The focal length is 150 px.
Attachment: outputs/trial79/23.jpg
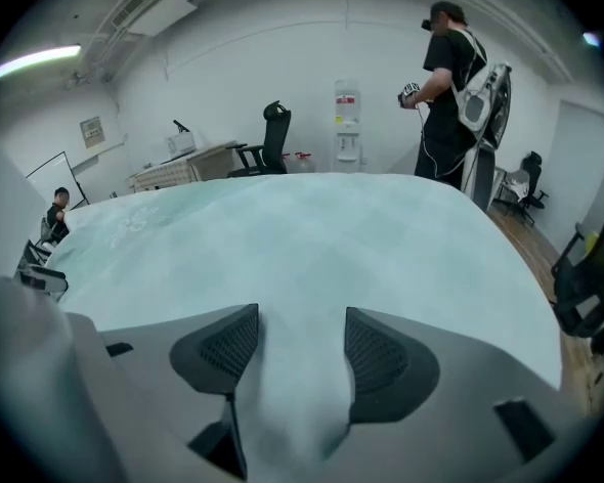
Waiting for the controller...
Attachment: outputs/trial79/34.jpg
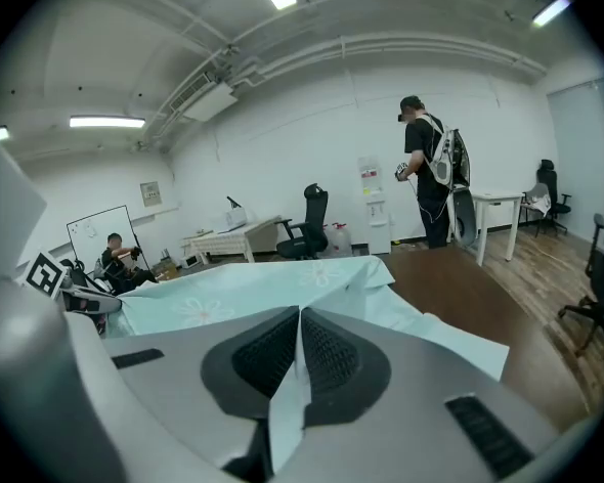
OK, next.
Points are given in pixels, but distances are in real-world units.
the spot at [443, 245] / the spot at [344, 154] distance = 1.65m
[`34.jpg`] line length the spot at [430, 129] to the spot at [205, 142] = 3.59m
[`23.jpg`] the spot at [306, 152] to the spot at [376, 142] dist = 0.90m
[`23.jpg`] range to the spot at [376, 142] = 1.61m
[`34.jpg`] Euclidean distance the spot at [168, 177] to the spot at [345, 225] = 4.28m
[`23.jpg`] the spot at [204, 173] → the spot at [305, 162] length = 1.19m
